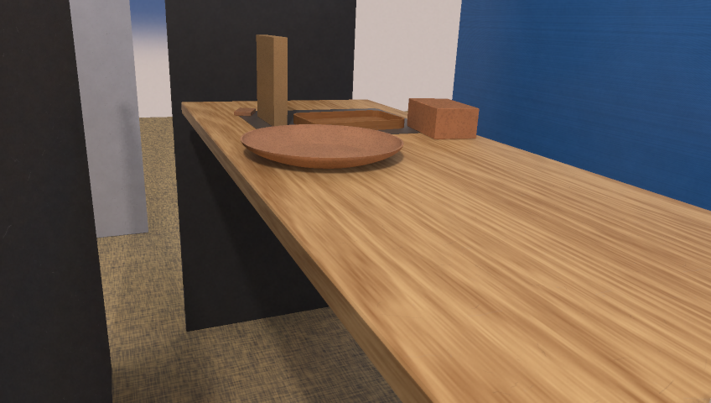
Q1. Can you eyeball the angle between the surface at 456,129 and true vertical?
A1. Roughly 0°.

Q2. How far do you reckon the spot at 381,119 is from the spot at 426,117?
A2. Roughly 155 millimeters.

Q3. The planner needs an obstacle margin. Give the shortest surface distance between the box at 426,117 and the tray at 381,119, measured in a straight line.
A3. Roughly 10 millimeters.

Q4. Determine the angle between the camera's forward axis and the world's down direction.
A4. Roughly 72°.

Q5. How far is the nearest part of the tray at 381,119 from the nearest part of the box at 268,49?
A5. Roughly 25 millimeters.

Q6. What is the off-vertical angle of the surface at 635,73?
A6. Roughly 0°.

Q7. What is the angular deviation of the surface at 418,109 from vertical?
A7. Roughly 0°.

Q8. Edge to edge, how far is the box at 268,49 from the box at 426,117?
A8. Roughly 252 millimeters.

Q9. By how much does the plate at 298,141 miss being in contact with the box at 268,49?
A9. Roughly 111 millimeters.

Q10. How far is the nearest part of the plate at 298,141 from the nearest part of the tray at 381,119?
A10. Roughly 56 millimeters.

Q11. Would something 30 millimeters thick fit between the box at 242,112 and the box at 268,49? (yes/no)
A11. No.

